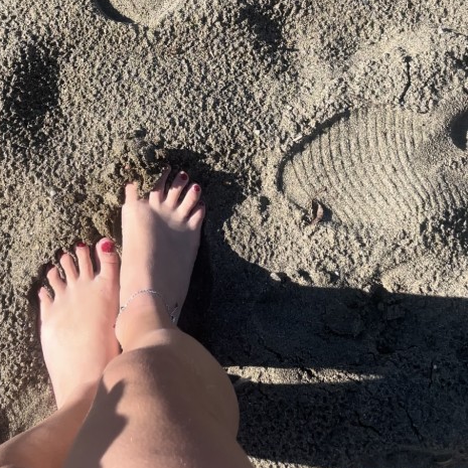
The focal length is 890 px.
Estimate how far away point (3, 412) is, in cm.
99.1
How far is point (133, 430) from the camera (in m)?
0.780
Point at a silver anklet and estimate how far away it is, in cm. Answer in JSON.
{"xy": [155, 294], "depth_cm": 99.9}
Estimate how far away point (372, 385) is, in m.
0.983
